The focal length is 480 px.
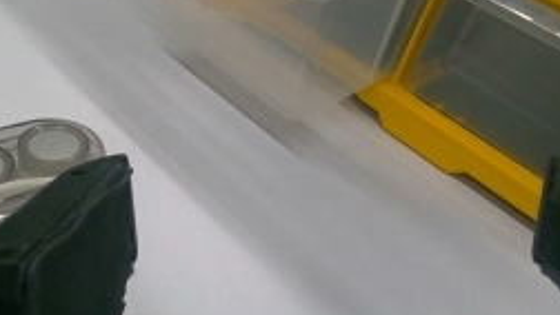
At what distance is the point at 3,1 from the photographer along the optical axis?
309mm

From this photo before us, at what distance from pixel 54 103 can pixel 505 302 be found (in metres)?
0.237

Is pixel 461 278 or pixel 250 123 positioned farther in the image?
pixel 250 123

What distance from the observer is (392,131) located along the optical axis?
0.980 ft

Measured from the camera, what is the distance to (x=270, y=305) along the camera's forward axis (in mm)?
186

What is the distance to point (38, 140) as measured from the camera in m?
0.199

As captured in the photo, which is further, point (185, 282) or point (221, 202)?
point (221, 202)

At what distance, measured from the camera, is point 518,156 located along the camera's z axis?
26.1 cm

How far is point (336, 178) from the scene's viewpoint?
253 millimetres

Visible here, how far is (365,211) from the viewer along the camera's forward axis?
240 mm

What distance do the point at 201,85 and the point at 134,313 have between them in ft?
0.503

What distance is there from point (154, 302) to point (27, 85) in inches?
5.71

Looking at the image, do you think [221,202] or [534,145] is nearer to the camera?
[221,202]

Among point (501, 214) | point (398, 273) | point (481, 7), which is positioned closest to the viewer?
point (398, 273)

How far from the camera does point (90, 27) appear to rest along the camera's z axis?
309 millimetres

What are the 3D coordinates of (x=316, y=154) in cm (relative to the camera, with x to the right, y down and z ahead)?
(2.0, -0.2, 26.6)

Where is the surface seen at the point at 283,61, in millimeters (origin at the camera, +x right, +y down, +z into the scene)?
(2, -48, 238)

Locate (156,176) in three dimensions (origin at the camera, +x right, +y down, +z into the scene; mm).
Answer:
(-56, 9, 224)

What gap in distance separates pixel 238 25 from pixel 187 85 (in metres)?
0.057

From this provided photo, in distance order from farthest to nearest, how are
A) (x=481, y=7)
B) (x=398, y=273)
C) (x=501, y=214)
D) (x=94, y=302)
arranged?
(x=501, y=214), (x=481, y=7), (x=398, y=273), (x=94, y=302)

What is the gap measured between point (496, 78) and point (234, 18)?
143 millimetres

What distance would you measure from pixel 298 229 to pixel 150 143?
0.279ft

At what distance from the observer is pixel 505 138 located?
0.263 metres
